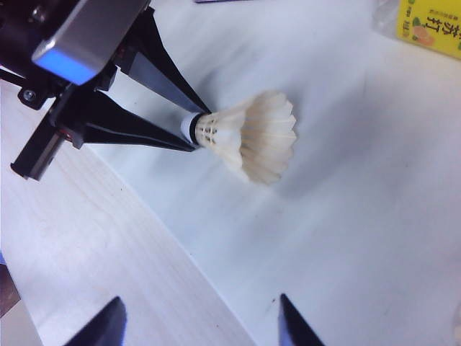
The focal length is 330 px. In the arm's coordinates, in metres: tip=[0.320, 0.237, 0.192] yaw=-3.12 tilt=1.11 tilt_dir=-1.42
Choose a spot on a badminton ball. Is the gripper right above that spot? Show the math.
Badminton ball: at (250, 135)
Spot straight below the gripper: (271, 335)
Error right in the image ≈ -0.004 m
Error up in the image ≈ 0.122 m
Image right, in the arm's axes = (cos(yaw), sin(yaw)) = (cos(-3.12), sin(-3.12)) = (-1.000, -0.022)
Image up, in the arm's axes = (-sin(yaw), cos(yaw)) = (0.022, -1.000)
Move = error right * image right + error up * image up = -0.004 * (-1.000, -0.022) + 0.122 * (0.022, -1.000) = (0.007, -0.122) m
New position = tip + move = (0.320, 0.237) + (0.007, -0.122) = (0.327, 0.115) m
Distance to move = sqrt(0.007^2 + (-0.122)^2) = 0.122 m
Lined up (within 0.02 m)? 0.122 >= 0.02, so no
